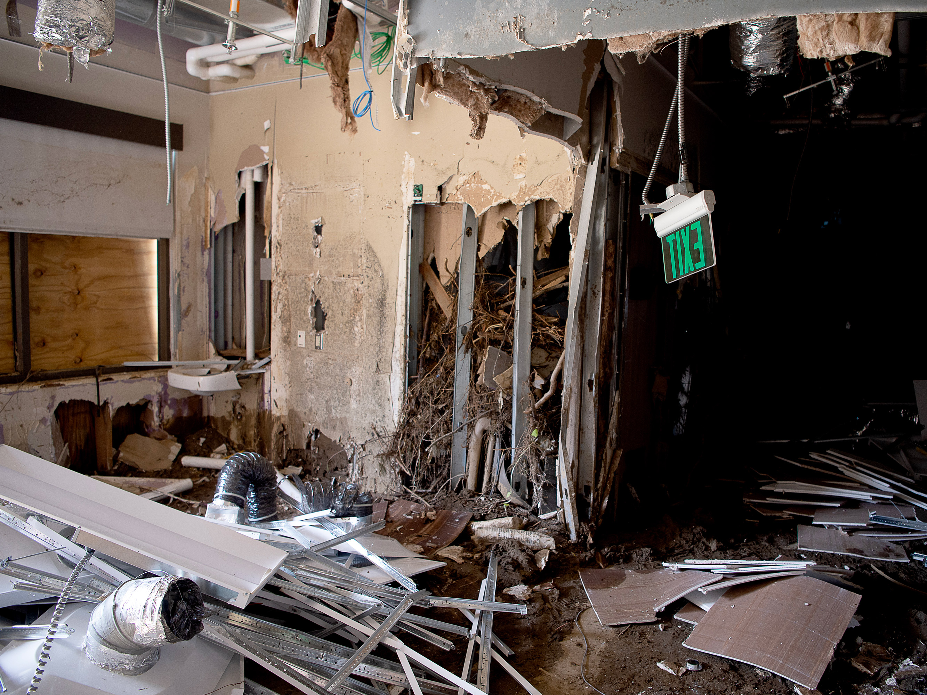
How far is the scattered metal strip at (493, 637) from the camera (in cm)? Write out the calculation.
Edges: (467, 608), (506, 656)
Real span ≈ 26.9 cm
Apparent span = √((506 - 467)² + (656 - 608)²) = 62 px
Focal length ≈ 620 px
Distance = focal length × real span / apparent span = 620 × 26.9 / 62 = 269.0 cm
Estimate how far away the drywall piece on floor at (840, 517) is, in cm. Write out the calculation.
Edges: (813, 517), (869, 517)
Real span ≈ 35.8 cm
Apparent span = 869 - 813 = 56 px
Distance = focal length × real span / apparent span = 620 × 35.8 / 56 = 396.4 cm
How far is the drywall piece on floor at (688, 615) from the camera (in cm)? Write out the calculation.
Edges: (673, 617), (706, 612)
Real span ≈ 15.9 cm
Apparent span = √((706 - 673)² + (617 - 612)²) = 33 px
Distance = focal length × real span / apparent span = 620 × 15.9 / 33 = 298.7 cm
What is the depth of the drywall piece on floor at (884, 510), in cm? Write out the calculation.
Edges: (860, 507), (915, 511)
Real span ≈ 35.1 cm
Apparent span = √((915 - 860)² + (511 - 507)²) = 55 px
Distance = focal length × real span / apparent span = 620 × 35.1 / 55 = 395.7 cm
